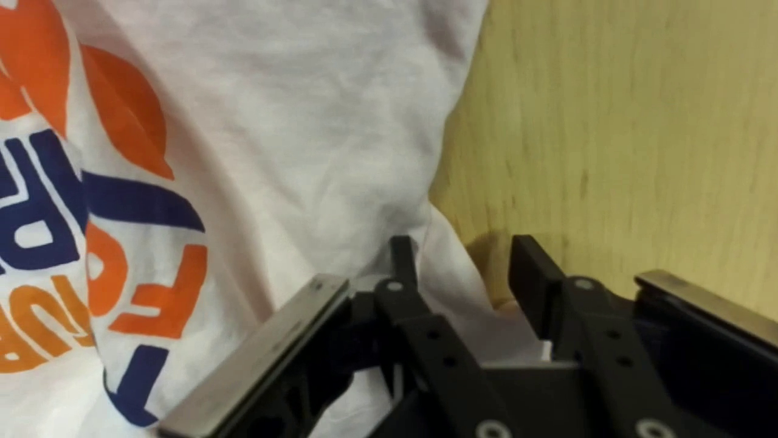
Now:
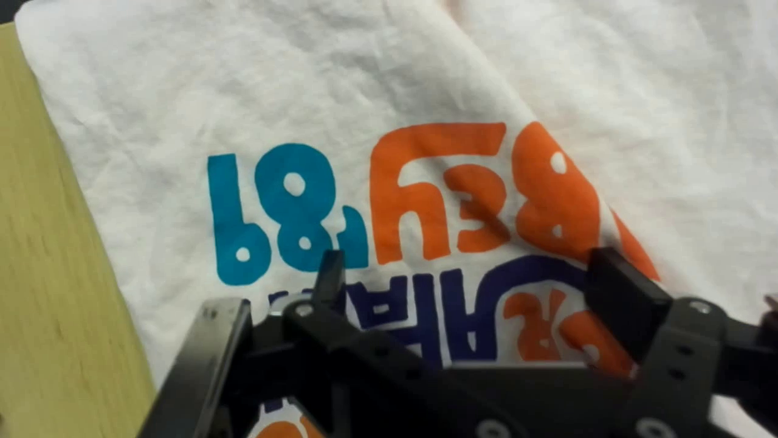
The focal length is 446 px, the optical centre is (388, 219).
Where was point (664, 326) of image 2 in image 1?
on the gripper
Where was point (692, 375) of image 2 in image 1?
on the gripper
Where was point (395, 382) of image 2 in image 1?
on the gripper
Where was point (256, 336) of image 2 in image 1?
on the gripper
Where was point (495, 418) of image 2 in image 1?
on the gripper
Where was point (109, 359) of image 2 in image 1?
out of view
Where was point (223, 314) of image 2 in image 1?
on the gripper
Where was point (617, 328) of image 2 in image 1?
on the gripper
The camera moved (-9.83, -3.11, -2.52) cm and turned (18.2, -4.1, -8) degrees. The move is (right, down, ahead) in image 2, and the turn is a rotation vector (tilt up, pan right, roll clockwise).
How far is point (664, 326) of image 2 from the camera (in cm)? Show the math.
Same point in image 1: it moves with the camera, so can't triangulate
Estimated depth ≈ 10.2 cm
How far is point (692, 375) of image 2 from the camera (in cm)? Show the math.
Same point in image 1: it moves with the camera, so can't triangulate
Estimated depth ≈ 8.5 cm
